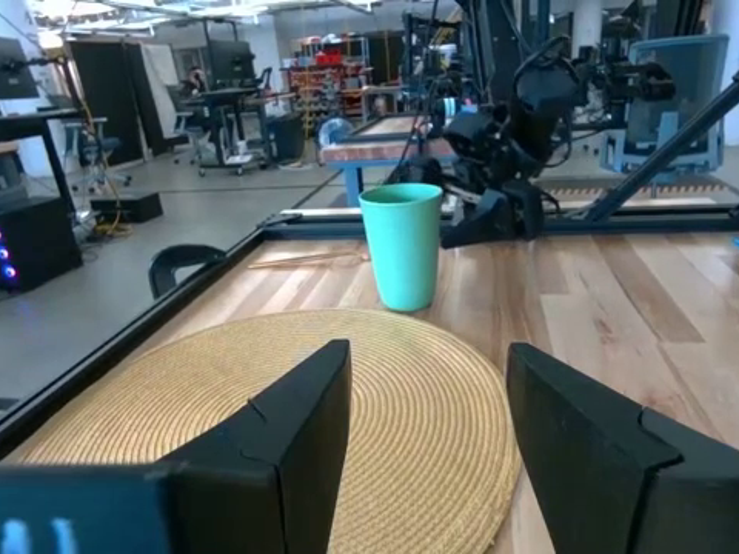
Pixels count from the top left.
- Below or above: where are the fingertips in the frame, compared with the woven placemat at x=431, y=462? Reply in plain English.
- In the frame, the fingertips are above the woven placemat at x=431, y=462.
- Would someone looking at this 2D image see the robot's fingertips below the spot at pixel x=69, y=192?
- Yes.
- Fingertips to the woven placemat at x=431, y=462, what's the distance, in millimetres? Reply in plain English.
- The Euclidean distance from the gripper fingertips to the woven placemat at x=431, y=462 is 236 millimetres.
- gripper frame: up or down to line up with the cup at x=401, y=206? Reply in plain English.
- In the end effector's frame, pointing straight at the cup at x=401, y=206 requires the gripper to move down.
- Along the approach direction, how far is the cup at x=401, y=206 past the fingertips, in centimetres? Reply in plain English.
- For the fingertips to be even with the cup at x=401, y=206, the arm must advance 37 centimetres.
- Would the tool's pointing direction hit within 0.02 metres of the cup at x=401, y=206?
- No
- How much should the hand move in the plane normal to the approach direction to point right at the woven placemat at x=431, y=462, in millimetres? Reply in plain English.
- To line the gripper up with the woven placemat at x=431, y=462 in its own frame, it should move 15 millimetres right and 166 millimetres down.
